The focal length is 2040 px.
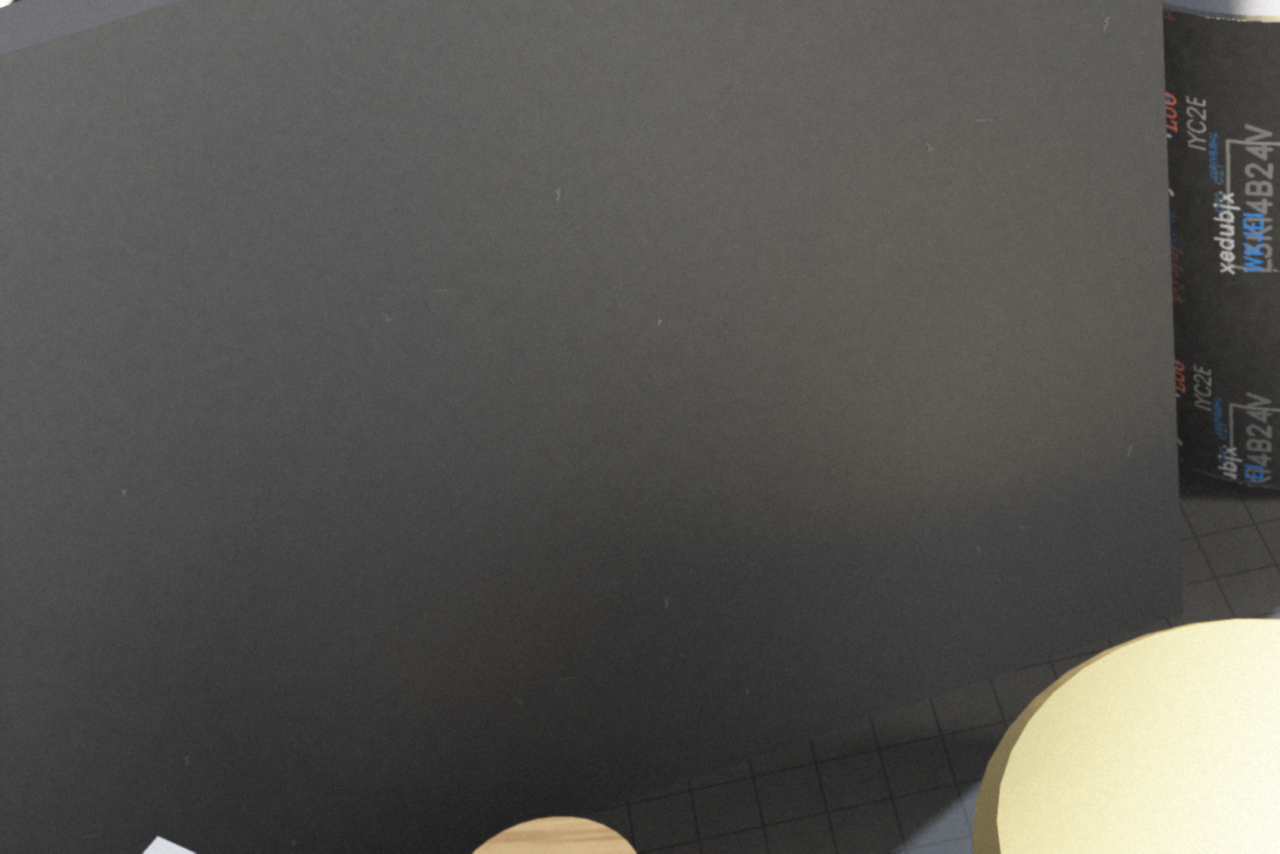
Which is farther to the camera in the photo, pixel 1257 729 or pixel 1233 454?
pixel 1233 454

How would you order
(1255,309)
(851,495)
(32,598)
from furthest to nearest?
(1255,309), (851,495), (32,598)

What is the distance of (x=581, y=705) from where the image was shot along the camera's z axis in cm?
34.7

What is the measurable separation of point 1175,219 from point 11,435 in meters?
0.200

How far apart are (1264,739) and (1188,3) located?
11.8 centimetres

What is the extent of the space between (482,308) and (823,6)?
0.065m

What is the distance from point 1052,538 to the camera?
0.352 metres

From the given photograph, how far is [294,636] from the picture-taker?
0.322m

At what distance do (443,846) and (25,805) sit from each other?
73 mm

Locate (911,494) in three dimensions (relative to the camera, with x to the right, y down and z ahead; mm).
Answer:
(45, 11, 338)

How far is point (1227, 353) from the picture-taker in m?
0.370

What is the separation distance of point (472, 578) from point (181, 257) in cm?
7.6

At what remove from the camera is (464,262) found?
0.289 metres

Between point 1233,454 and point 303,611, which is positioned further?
point 1233,454

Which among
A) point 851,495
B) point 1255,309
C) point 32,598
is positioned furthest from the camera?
point 1255,309

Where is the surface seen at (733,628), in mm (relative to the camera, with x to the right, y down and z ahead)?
(16, 34, 346)

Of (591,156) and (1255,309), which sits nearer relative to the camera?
(591,156)

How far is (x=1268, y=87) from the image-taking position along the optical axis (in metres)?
0.331

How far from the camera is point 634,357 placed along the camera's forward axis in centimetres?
30.6

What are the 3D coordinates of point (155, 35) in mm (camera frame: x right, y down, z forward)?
(-61, -49, 257)

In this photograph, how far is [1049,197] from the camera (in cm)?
30.8

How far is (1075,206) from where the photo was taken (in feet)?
1.018

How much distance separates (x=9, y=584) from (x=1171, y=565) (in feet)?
0.651
